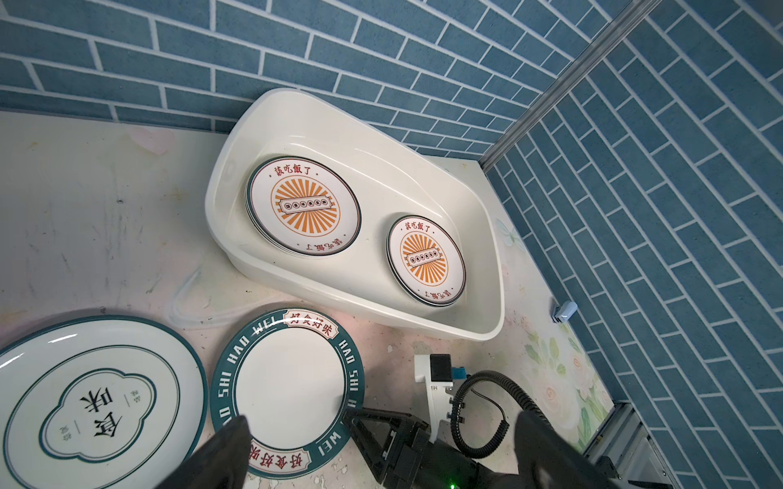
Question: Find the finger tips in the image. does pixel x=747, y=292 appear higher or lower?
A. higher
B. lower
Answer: A. higher

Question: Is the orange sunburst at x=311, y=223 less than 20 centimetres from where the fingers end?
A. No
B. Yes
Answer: A. No

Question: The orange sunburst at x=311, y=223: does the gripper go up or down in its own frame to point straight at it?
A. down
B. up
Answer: A. down

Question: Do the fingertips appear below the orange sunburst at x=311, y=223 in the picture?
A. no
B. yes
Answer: B. yes

